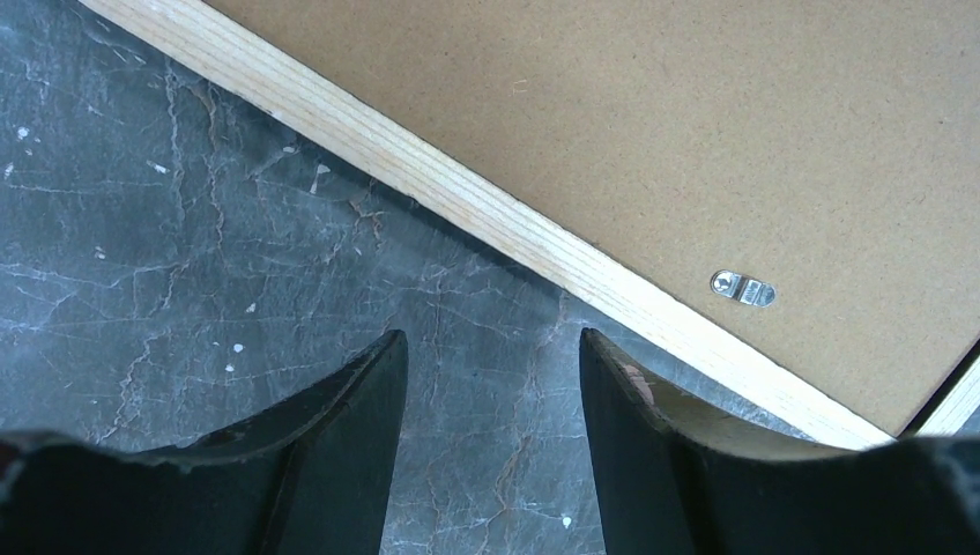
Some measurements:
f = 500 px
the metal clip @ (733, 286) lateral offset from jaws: Right 0.077 m.
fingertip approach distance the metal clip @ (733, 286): 0.018 m.
